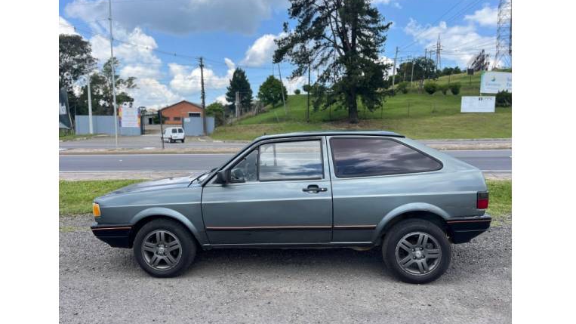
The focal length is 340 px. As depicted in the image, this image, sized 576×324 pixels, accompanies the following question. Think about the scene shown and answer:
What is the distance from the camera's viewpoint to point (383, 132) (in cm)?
408

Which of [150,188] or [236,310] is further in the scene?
[150,188]

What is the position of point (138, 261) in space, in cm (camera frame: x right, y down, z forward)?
(-168, 112, 384)

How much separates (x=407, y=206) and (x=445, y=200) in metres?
0.42

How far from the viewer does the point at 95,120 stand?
45.9 m

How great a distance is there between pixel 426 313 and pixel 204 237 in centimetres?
234

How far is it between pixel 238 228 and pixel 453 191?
2332mm

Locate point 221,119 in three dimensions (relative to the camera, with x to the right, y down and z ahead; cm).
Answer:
(-1033, -657, 5306)

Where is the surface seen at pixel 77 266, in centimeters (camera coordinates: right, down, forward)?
(-260, 130, 421)

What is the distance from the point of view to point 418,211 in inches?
144

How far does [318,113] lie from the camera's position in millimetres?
45575

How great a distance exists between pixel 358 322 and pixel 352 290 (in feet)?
1.85

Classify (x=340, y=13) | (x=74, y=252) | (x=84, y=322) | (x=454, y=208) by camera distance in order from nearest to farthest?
1. (x=84, y=322)
2. (x=454, y=208)
3. (x=74, y=252)
4. (x=340, y=13)

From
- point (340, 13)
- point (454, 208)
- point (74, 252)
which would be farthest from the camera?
point (340, 13)

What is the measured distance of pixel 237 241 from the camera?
379 centimetres

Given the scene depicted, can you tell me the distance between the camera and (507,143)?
21.4 meters

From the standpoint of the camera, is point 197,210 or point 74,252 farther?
point 74,252

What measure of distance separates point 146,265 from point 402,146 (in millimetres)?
3193

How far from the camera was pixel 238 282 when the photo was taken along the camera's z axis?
3727 millimetres

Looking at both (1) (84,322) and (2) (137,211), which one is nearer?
(1) (84,322)

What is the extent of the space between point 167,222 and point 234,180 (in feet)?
2.90

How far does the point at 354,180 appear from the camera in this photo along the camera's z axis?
3.69 metres

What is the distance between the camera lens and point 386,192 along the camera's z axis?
143 inches
